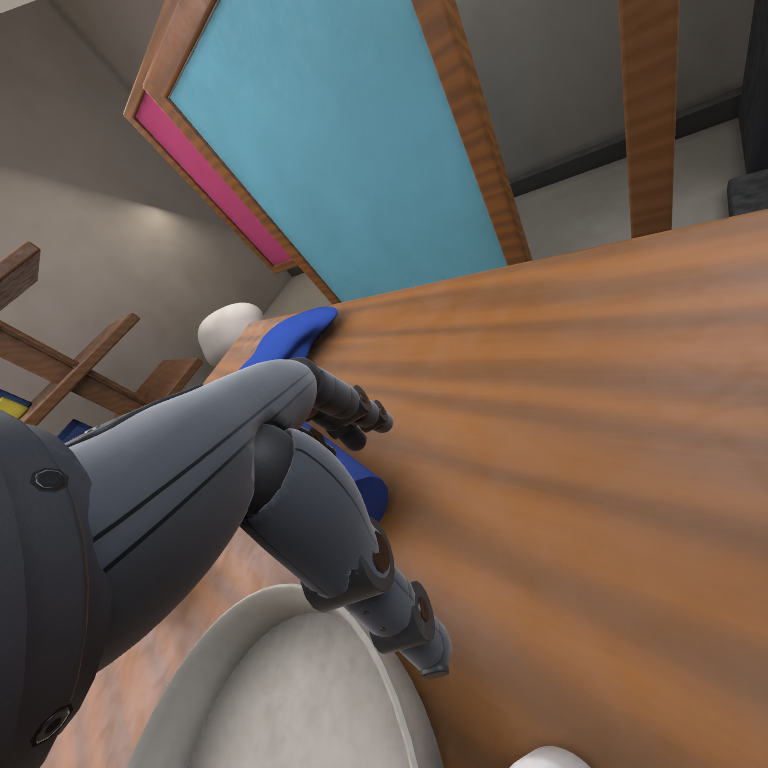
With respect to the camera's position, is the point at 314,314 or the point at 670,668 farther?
the point at 314,314

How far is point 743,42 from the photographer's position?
1.262m

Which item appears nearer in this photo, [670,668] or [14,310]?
[670,668]

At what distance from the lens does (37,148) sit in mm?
2198

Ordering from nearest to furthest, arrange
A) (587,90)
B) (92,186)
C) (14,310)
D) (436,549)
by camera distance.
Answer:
(436,549) → (587,90) → (14,310) → (92,186)

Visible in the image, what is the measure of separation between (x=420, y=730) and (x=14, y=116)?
3.727 m

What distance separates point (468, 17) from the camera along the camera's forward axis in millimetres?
1502

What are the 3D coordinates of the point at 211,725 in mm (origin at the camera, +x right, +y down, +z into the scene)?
(-135, 267, 248)

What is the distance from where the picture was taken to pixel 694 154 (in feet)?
4.571

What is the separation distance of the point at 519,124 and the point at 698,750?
2.358m

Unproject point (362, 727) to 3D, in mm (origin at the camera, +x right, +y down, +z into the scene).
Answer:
(-13, 211, 194)

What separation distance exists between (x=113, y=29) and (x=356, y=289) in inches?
102.71

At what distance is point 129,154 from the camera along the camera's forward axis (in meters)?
2.571

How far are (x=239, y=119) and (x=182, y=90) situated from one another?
0.254m

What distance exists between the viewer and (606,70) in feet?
4.811

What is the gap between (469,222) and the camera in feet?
4.112

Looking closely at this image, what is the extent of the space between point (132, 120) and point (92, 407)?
197.9 centimetres

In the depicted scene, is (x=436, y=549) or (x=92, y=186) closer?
(x=436, y=549)

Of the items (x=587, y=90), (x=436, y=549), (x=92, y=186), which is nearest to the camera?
(x=436, y=549)

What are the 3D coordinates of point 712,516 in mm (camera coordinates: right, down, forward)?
(176, 71, 170)

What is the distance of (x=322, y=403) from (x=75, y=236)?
3.343 metres

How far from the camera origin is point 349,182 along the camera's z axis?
1.319 m

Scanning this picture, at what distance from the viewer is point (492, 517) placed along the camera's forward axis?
230 millimetres
